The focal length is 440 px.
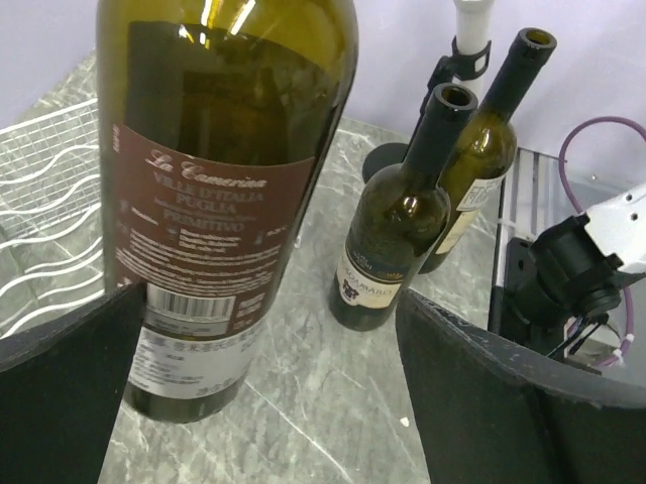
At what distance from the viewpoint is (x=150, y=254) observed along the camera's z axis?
0.133 m

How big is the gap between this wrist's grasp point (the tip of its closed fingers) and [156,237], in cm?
4.2

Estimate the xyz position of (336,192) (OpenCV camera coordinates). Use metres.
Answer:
(0.018, -0.070, 0.615)

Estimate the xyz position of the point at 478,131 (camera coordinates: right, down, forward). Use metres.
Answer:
(0.136, -0.097, 0.396)

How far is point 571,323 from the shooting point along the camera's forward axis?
1.767ft

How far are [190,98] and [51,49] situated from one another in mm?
697

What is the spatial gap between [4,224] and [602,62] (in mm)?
773

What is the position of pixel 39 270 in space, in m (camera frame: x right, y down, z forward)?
(-0.328, 0.033, 0.476)

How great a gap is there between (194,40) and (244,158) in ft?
0.101

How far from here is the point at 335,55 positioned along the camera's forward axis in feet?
0.389

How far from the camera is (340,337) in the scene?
493 millimetres

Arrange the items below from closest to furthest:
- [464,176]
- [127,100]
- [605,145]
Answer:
[127,100] < [464,176] < [605,145]

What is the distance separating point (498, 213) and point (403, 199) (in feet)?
1.153

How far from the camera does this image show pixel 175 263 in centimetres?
13.4

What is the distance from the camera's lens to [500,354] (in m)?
0.093

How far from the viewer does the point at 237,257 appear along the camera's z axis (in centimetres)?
13.6

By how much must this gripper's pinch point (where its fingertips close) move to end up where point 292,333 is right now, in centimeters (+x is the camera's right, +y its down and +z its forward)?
(-1.6, 8.4, 33.7)

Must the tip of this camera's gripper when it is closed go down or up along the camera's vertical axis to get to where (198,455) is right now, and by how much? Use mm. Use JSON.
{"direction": "down", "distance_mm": 184}

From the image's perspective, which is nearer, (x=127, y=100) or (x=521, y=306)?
(x=127, y=100)

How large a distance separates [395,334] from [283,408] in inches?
6.05

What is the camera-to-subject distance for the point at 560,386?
0.073 meters

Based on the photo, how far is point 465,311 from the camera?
0.539 meters

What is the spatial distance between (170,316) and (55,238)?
445mm

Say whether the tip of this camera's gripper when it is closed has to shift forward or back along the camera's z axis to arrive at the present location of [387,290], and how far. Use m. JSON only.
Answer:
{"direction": "forward", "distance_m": 0.267}

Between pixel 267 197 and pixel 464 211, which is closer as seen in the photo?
pixel 267 197

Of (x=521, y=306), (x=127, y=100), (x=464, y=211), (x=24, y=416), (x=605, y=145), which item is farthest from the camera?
(x=605, y=145)

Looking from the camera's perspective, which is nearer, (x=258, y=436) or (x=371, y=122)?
(x=258, y=436)
